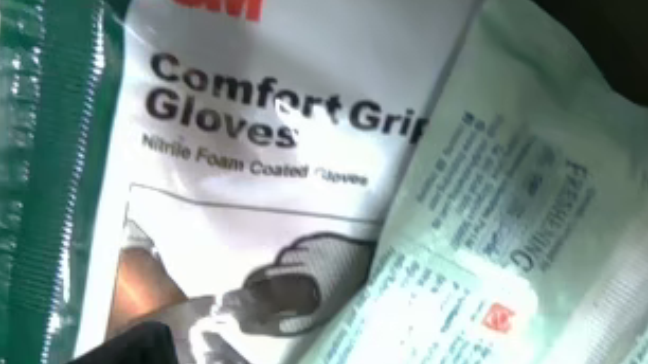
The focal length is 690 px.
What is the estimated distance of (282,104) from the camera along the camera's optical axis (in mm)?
123

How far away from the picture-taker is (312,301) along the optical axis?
0.13 meters

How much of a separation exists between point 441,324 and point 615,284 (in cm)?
3.1

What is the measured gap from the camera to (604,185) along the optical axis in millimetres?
110

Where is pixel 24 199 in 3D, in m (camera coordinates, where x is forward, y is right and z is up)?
(0.136, -0.052, -0.003)

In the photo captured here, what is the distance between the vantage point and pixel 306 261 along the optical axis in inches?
5.14

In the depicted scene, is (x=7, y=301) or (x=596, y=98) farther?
(x=7, y=301)

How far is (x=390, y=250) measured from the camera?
12.1 cm

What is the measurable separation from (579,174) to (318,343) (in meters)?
0.06

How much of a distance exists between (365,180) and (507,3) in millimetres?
40

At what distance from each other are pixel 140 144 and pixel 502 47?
0.212 feet

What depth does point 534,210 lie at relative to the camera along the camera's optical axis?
114 mm

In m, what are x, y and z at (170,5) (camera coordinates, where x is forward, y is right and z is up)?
(0.121, -0.025, 0.030)

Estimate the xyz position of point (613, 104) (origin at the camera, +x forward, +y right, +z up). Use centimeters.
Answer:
(11.6, 5.2, 1.4)

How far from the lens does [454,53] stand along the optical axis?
0.12m

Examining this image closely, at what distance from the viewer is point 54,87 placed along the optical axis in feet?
0.42

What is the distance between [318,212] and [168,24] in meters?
0.04

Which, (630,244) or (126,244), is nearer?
(630,244)

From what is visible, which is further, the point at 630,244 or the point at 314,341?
the point at 314,341

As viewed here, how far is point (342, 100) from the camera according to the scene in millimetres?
121

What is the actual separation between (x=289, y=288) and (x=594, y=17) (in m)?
0.07
